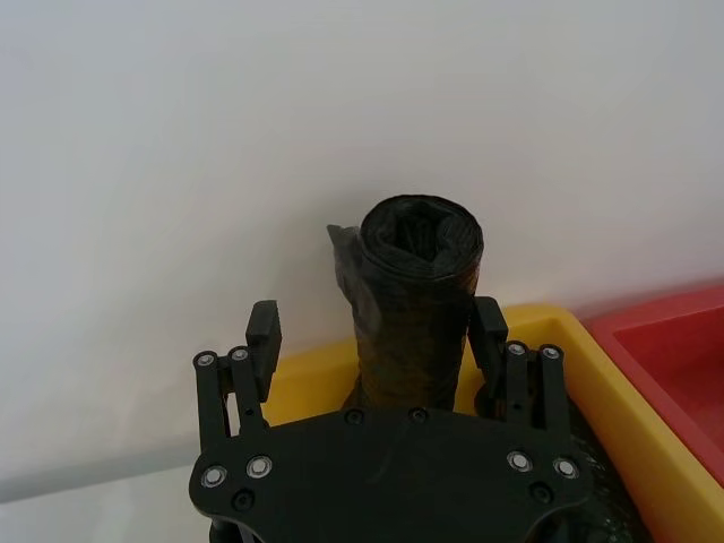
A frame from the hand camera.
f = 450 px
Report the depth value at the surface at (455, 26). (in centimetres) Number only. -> 15.0
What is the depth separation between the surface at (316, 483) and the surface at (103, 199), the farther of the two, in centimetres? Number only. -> 5.8
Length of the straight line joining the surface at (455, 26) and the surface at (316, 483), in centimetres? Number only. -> 14.8
